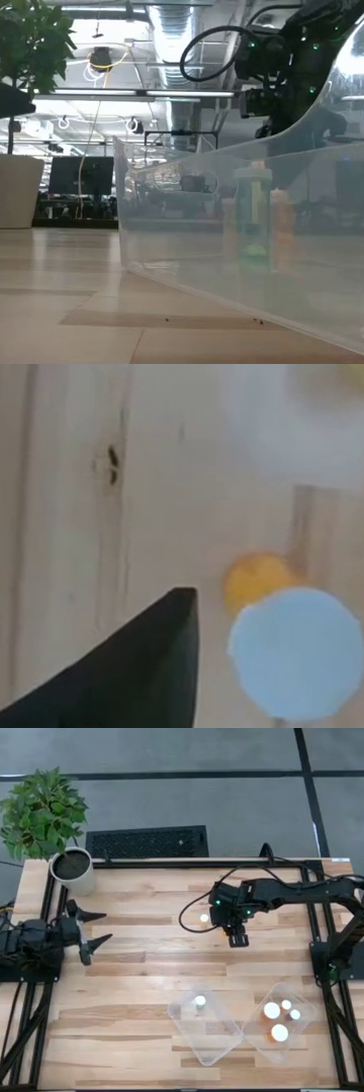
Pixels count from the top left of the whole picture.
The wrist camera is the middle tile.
the orange bottle near [291, 651] observed depth: 4.9 in
distance camera to the spot at [220, 617]: 7.5 in
the spot at [284, 671] distance from viewpoint: 4.9 in
estimated depth of the spot at [55, 493]: 7.2 in
camera range to the spot at [214, 590]: 7.4 in
the spot at [45, 424] camera range: 7.1 in
measured depth of the spot at [353, 519]: 7.3 in
